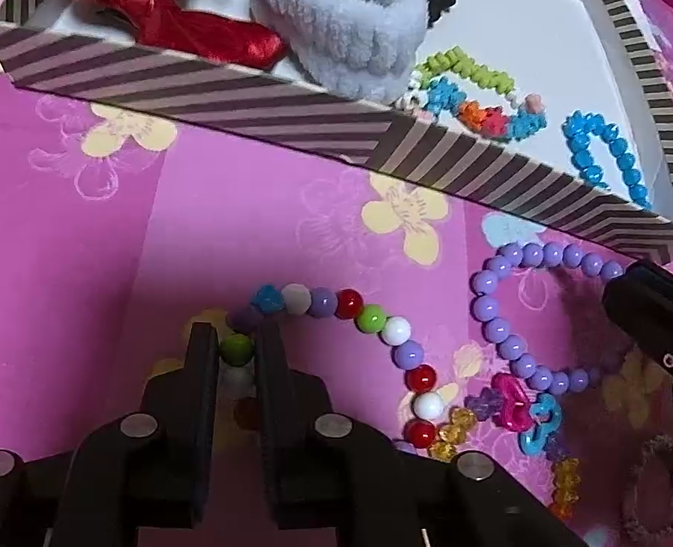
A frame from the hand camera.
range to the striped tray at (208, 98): 0.140 meters
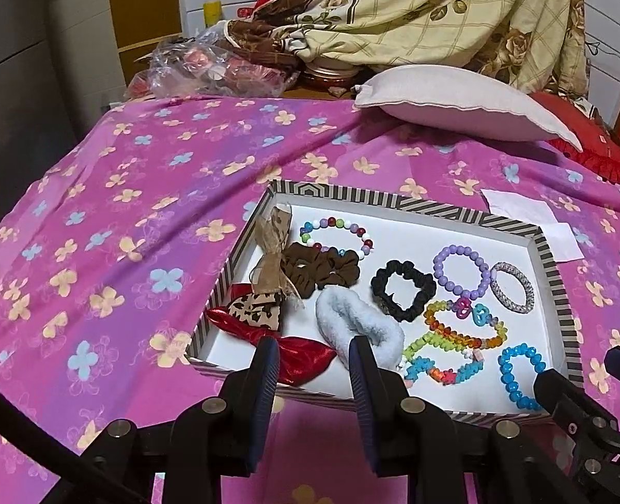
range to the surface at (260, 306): 0.244 meters
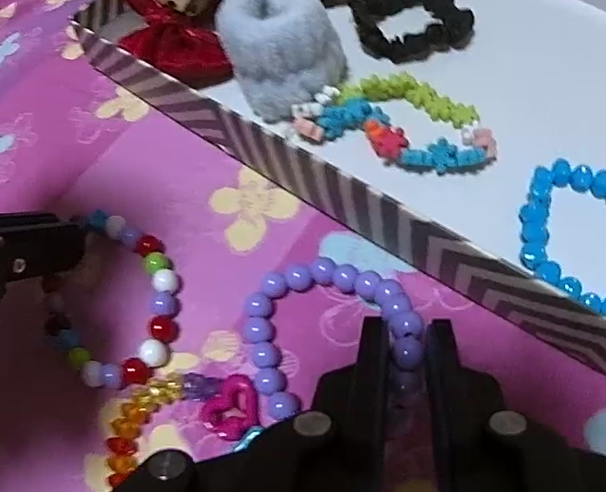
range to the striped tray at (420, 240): 0.141 meters
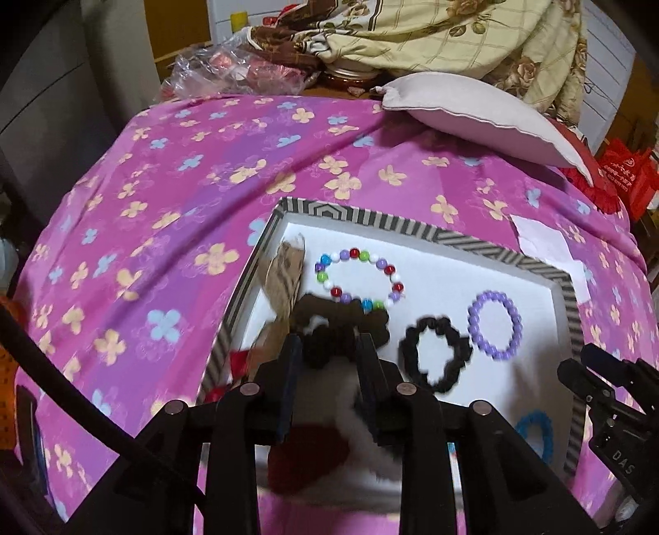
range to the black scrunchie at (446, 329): 0.192 meters
